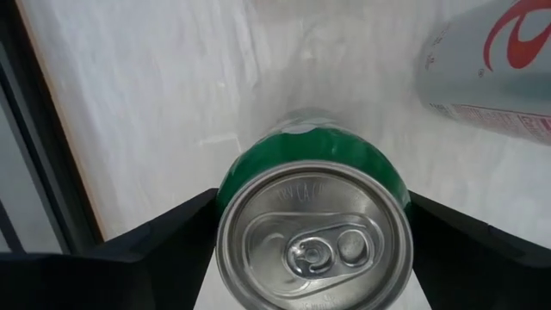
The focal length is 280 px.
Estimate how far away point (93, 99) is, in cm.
19.1
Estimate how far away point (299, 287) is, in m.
0.082
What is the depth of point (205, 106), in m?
0.183
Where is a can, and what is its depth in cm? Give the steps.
Location: (314, 244)
Edges: (220, 210), (403, 210)
Span in pixels = 403 - 220 = 183 px
Actual span ≈ 5.2 cm
Depth = focal length · actual span / span in pixels = 280 · 5.2 / 183 = 8.0 cm
